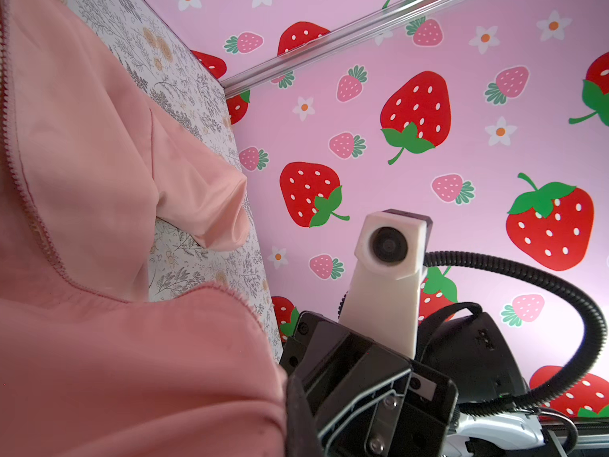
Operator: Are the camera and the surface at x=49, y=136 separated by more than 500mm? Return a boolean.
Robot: False
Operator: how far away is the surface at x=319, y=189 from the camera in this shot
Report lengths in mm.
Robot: About 759mm.
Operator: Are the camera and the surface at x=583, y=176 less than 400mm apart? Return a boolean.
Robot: False
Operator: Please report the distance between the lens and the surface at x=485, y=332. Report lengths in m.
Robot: About 0.216m.
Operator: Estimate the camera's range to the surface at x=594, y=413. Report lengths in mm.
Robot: About 665mm.
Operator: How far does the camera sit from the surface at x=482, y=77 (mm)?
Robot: About 690mm.
